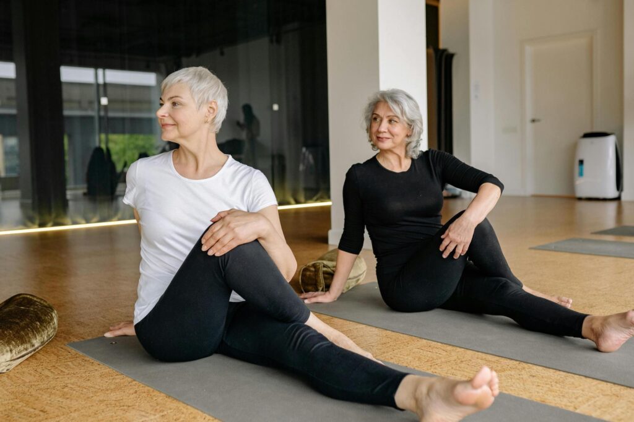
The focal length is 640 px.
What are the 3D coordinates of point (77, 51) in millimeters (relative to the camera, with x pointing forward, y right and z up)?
(6520, -2452, 1636)

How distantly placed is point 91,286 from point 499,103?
723 centimetres

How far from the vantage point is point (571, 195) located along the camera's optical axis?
335 inches

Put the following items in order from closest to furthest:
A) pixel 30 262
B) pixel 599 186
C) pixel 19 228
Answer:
pixel 30 262
pixel 19 228
pixel 599 186

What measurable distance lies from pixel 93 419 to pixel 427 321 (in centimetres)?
122

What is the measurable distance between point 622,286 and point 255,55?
19.5ft

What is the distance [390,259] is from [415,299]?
170 millimetres

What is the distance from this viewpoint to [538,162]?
347 inches

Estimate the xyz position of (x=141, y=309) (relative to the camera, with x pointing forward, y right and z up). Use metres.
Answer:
(1.77, -0.49, -0.27)

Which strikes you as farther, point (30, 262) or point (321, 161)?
point (321, 161)

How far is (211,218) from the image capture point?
1.69 meters

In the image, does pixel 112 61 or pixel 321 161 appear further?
pixel 321 161

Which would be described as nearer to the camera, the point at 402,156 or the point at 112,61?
the point at 402,156

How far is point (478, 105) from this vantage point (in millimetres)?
9102

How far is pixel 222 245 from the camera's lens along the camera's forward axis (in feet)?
5.02

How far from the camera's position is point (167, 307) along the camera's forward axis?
1636 millimetres

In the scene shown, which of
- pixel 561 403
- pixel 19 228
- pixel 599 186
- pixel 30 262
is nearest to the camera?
pixel 561 403

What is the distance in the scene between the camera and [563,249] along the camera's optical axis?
395cm

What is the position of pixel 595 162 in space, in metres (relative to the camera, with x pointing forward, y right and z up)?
(7.77, 3.40, 0.59)

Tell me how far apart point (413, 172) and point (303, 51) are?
634 cm

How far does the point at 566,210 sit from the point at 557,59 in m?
2.83

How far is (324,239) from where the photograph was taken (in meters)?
4.84

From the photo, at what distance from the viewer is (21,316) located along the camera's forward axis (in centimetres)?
208
